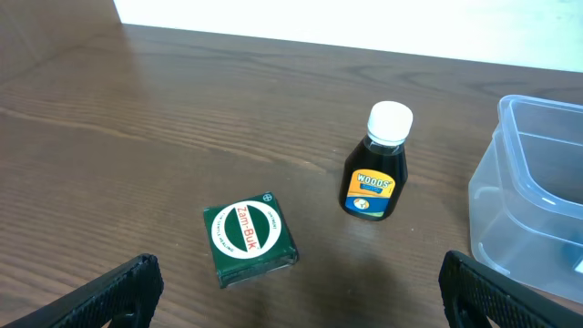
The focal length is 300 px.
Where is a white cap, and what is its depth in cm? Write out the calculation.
Position in the image: (392, 115)
Edges: (383, 144), (395, 102)
Apparent span = sqrt((395 - 383)^2 + (144 - 102)^2) = 44 px
Actual span ≈ 3.3 cm
Depth = focal length * actual span / apparent span = 300 * 3.3 / 44 = 22.5 cm
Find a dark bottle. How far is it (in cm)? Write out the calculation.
Position in the image: (375, 165)
Edges: (352, 151), (406, 169)
Apparent span = sqrt((406 - 352)^2 + (169 - 151)^2) = 57 px
Actual span ≈ 4.6 cm
Depth = focal length * actual span / apparent span = 300 * 4.6 / 57 = 24.2 cm
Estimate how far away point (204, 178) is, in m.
0.32
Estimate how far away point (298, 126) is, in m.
0.39
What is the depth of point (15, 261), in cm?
24.4
